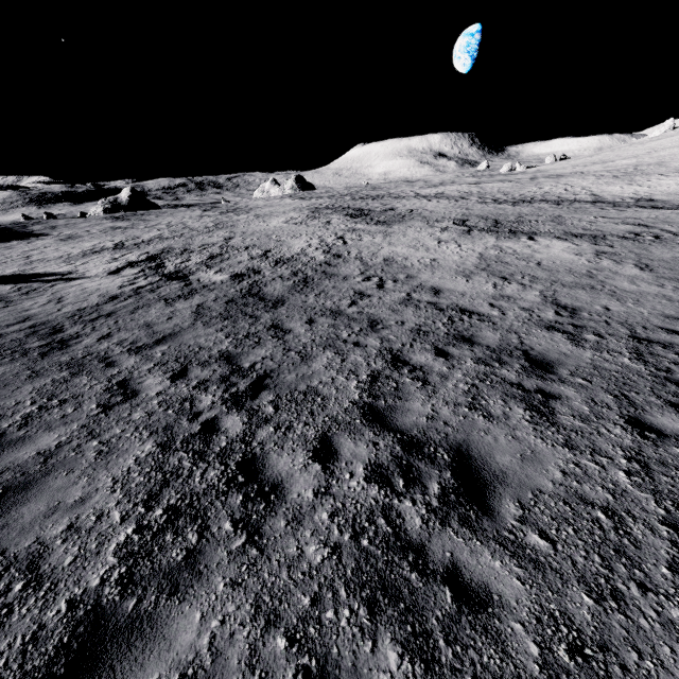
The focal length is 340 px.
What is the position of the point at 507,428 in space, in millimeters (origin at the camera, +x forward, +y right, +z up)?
(5180, 2566, -1352)

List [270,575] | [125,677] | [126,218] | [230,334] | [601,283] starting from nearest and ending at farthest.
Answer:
[125,677] → [270,575] → [230,334] → [601,283] → [126,218]

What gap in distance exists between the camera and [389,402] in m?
5.96

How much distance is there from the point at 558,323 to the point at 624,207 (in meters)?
26.8

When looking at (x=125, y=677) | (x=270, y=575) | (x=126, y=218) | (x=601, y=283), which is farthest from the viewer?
(x=126, y=218)

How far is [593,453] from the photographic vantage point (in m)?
4.61

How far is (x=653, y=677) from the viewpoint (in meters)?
2.45

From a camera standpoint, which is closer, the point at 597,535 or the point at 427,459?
the point at 597,535

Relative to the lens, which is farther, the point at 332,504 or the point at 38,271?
the point at 38,271

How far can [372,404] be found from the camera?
591 cm

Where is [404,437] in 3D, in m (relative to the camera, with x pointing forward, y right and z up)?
(5.05, 0.97, -1.46)

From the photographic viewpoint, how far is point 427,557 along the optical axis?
3.34 metres

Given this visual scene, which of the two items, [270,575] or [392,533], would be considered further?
[392,533]

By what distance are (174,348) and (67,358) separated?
2.49 metres

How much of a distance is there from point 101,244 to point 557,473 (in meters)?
37.9

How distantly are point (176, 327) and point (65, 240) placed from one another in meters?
37.3

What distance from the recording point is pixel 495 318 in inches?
384

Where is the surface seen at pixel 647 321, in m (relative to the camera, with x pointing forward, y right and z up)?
(8.94, 8.11, 0.46)

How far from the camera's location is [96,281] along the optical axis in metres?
17.1

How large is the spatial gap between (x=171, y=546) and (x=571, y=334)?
9.30m

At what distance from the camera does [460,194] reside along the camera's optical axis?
4969 cm

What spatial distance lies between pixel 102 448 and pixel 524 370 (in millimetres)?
7563

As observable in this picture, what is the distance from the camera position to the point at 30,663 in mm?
2574
